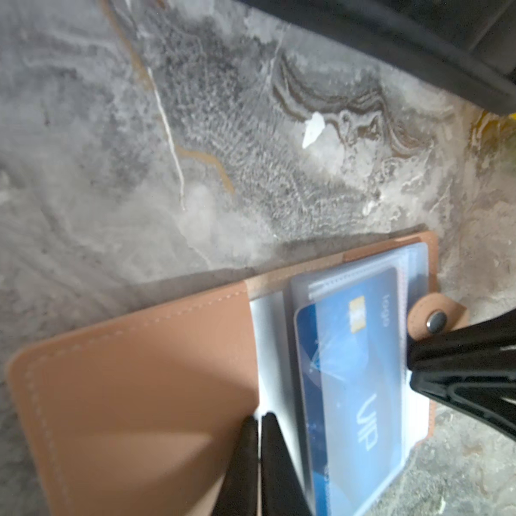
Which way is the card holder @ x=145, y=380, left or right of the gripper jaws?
left
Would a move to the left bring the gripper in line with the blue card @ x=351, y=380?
Nope
